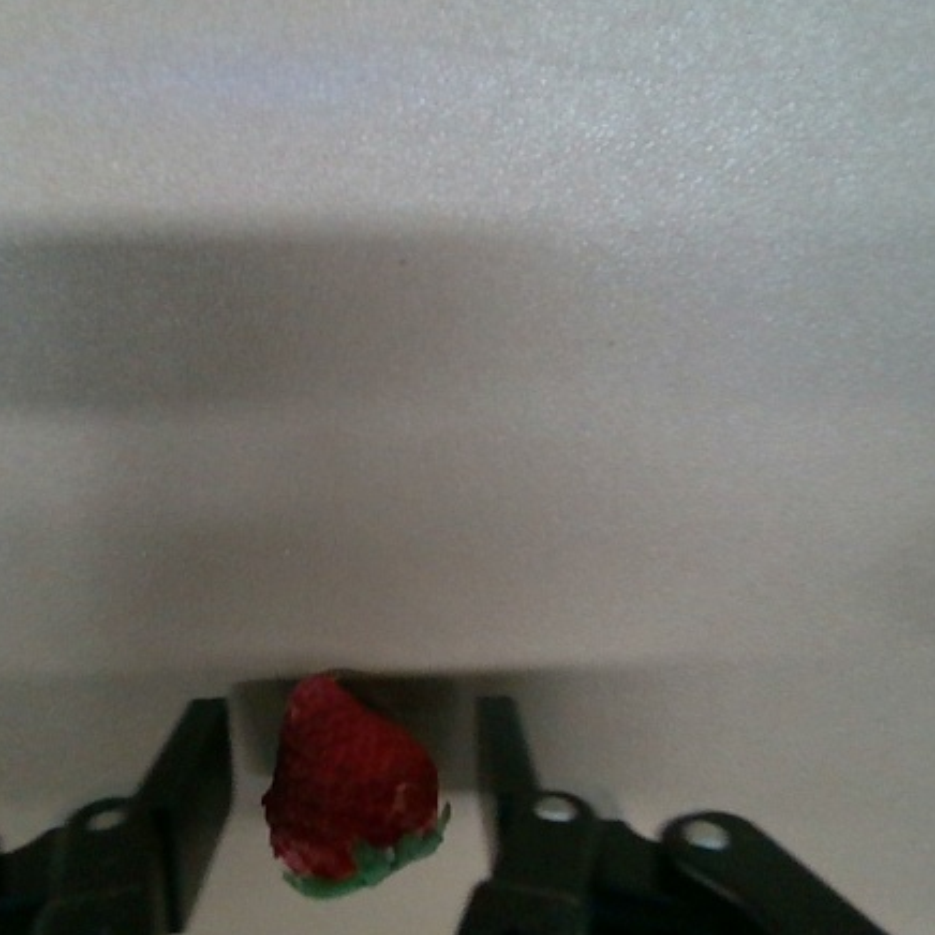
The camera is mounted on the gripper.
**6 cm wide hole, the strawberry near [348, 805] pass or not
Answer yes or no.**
yes

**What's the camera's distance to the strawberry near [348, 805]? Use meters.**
0.134

